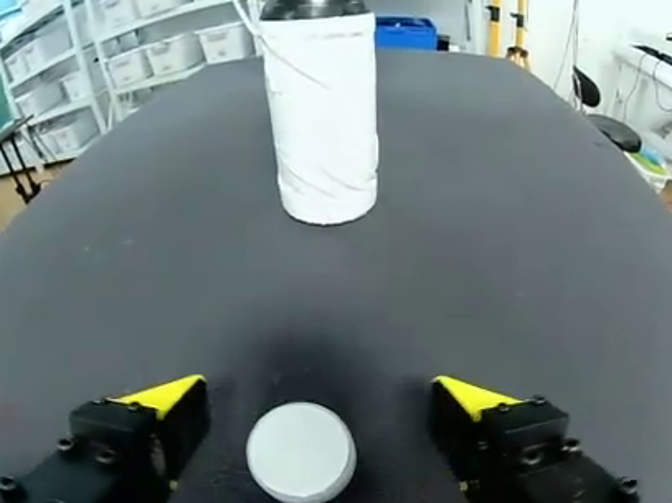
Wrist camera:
Point x=327, y=340 is how far from the camera? No need to be exact. Reply in plain English.
Looks like 16 cm.
In terms of distance to the camera, which is greater: point x=547, y=286 or point x=468, y=350? Reply in plain English.
Point x=547, y=286 is the farther one.
Tell me how far into the scene point x=357, y=320 sits, measured from the camera. No need to be exact. Reply in plain English.
Point x=357, y=320 sits about 16 cm away.
